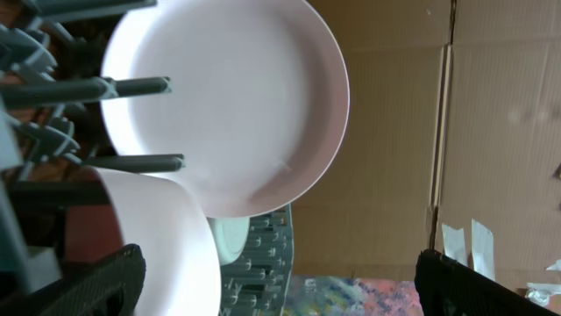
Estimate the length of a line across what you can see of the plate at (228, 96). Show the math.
True size ~ 17.9 cm
Opposite edges: (102, 108), (349, 108)
Apparent size = 349 - 102 = 247 px
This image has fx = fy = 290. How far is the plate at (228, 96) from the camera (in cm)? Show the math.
Distance from the camera = focal length * true size / apparent size = 290 * 17.9 / 247 = 21.0 cm
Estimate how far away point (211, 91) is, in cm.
22.7
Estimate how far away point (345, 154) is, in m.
0.700
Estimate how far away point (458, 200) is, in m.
0.684
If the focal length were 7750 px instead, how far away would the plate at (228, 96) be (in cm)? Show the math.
Distance from the camera = focal length * true size / apparent size = 7750 * 17.9 / 247 = 561.6 cm
